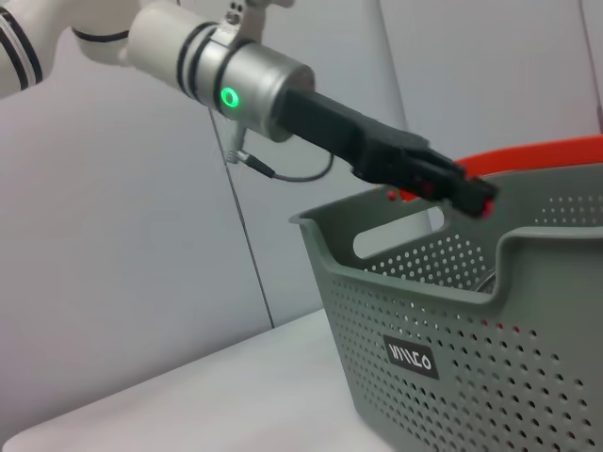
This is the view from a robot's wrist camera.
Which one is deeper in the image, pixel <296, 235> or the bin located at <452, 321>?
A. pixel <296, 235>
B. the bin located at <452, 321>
A
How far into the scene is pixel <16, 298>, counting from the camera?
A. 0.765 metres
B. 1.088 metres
A
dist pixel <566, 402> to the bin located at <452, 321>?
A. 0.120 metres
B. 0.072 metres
B
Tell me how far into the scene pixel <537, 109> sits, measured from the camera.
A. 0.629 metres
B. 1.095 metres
A
